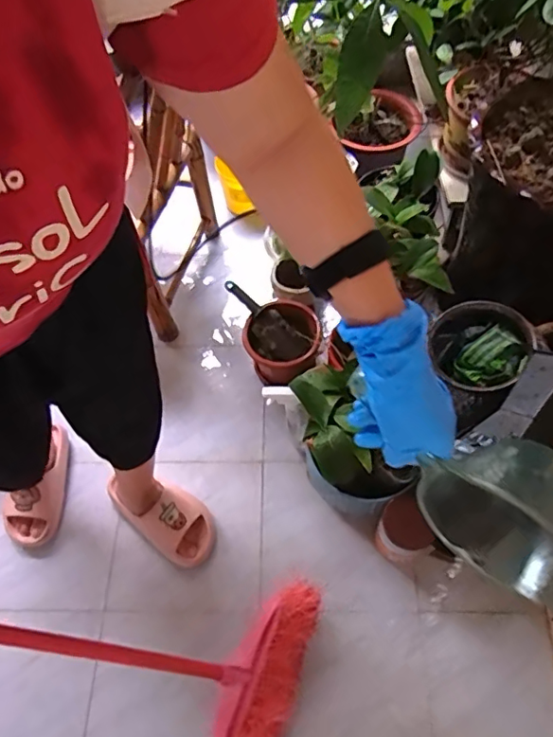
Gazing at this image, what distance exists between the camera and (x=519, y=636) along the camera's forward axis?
39.36 inches

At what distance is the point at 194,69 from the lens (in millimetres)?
284

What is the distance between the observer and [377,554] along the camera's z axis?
3.512 feet

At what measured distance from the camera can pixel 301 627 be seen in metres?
0.893

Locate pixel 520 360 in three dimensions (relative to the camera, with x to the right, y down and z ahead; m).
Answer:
(0.415, -0.014, 0.898)

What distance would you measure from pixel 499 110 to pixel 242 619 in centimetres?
112.8

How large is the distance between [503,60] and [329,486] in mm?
1078

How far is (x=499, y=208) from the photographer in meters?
0.974

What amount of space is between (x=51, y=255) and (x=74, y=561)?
1015 mm

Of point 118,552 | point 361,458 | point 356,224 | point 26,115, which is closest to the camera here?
point 26,115

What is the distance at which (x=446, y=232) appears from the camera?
1411mm

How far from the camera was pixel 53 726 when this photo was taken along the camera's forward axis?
0.960 meters

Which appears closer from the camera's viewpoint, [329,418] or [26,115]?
[26,115]

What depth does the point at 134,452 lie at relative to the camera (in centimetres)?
89.0

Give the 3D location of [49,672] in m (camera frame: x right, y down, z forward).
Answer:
(-0.431, 0.577, 1.004)

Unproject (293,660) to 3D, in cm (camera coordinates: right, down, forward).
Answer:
(2.9, 50.8, 91.8)

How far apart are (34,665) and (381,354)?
0.991m

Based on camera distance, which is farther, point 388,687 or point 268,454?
point 268,454

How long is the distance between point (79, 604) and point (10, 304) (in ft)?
3.137

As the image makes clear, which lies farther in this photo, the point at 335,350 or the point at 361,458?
the point at 335,350

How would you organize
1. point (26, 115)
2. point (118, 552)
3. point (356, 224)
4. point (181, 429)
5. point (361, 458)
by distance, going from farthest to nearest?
point (181, 429) → point (118, 552) → point (361, 458) → point (356, 224) → point (26, 115)

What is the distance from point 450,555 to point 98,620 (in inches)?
28.00

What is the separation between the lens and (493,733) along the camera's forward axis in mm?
925
